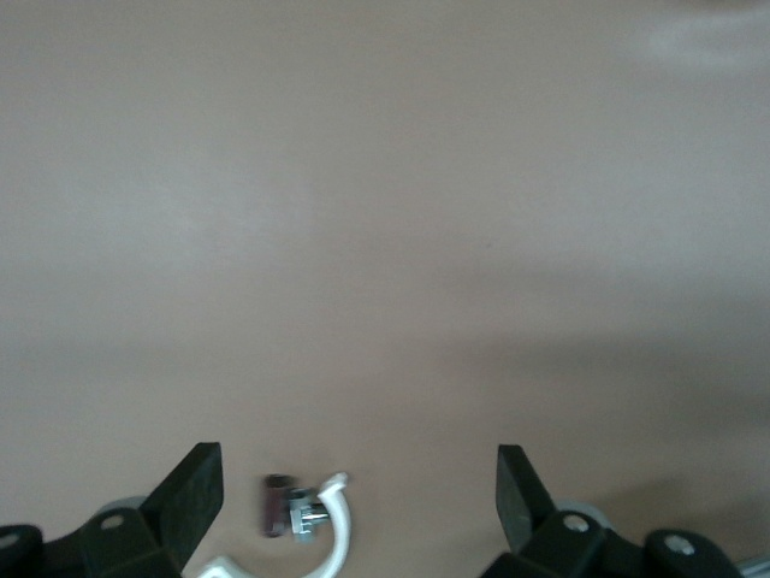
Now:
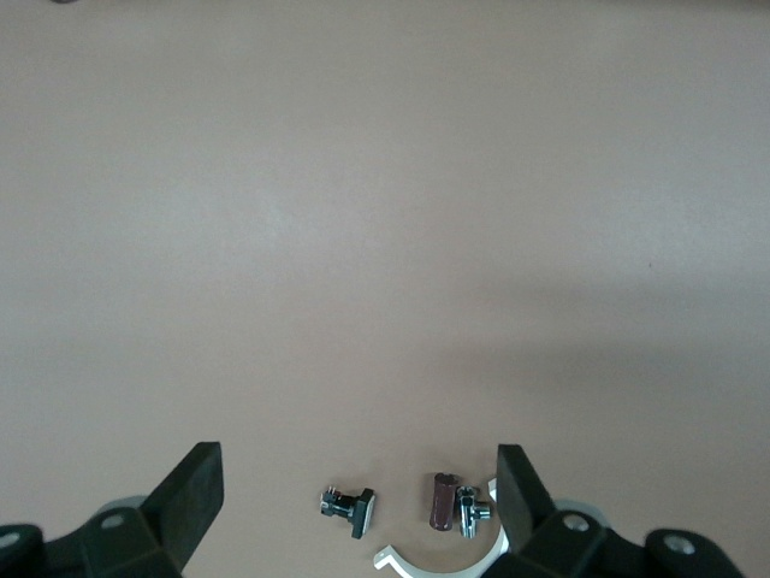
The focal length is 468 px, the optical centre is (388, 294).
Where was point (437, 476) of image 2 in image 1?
[271, 478]
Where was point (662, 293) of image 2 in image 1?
[502, 275]
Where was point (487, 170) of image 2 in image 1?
[311, 141]
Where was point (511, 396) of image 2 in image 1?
[346, 389]
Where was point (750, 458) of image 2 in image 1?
[593, 446]
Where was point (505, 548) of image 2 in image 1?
[341, 552]
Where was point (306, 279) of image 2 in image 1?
[112, 264]
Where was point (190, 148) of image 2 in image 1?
out of view
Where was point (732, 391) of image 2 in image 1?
[575, 378]
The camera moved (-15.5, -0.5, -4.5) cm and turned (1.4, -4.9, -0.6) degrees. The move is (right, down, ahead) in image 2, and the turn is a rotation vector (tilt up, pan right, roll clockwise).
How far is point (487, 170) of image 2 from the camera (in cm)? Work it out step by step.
Same point in image 1: (311, 141)
Lens distortion: small
Without the rotation = (311, 141) rotated by (-1.4, 4.9, 0.6) degrees = (354, 154)
Disparity in x = 354 - 487 = -133 px
Pixels from centre = 354 - 388 = -34 px
Depth = (focal length * move right - pixels from centre * move ahead) / disparity = (468 * (-15.5) - (-34) * (-4.5)) / (-133) = (-7254 - 153) / (-133) = -7407 / (-133) = 55.7 cm
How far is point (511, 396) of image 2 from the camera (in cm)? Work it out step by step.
Same point in image 1: (346, 389)
Lens distortion: small
Without the rotation = (346, 389) rotated by (-1.4, 4.9, 0.6) degrees = (385, 400)
Disparity in x = 385 - 511 = -126 px
Pixels from centre = 385 - 388 = -3 px
Depth = (focal length * move right - pixels from centre * move ahead) / disparity = (468 * (-15.5) - (-3) * (-4.5)) / (-126) = (-7254 - 13.5) / (-126) = -7267.5 / (-126) = 57.7 cm
